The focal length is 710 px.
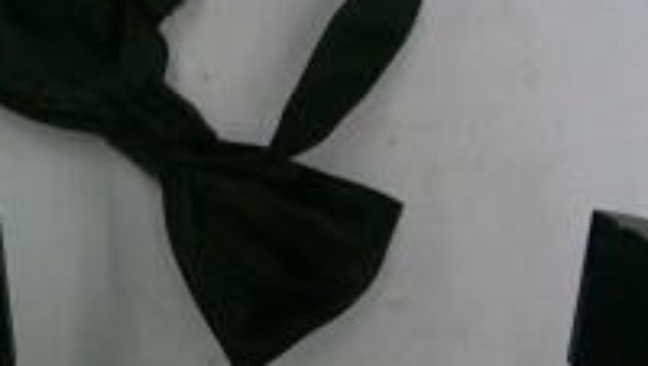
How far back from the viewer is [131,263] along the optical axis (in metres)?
0.134

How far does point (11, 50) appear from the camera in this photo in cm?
12.7

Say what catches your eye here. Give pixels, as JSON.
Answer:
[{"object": "bow tie", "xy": [244, 225]}]

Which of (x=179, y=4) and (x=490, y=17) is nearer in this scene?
(x=179, y=4)

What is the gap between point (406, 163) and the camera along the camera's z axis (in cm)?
15.4

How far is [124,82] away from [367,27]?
0.160 ft

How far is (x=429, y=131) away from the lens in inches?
6.20

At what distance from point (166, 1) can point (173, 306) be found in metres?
0.060

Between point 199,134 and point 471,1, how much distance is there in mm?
75

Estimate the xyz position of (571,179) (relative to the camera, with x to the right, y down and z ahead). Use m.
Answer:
(0.053, 0.000, 0.164)

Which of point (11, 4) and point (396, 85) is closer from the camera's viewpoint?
point (11, 4)

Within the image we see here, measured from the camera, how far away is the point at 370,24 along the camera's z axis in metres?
0.142

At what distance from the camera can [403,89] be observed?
0.158 metres

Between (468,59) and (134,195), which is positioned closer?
(134,195)

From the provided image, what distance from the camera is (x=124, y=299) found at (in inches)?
5.20

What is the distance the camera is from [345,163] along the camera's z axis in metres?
0.150

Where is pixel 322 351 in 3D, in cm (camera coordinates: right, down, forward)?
(-0.1, 3.4, 14.0)

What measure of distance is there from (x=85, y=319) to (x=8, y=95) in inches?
1.76
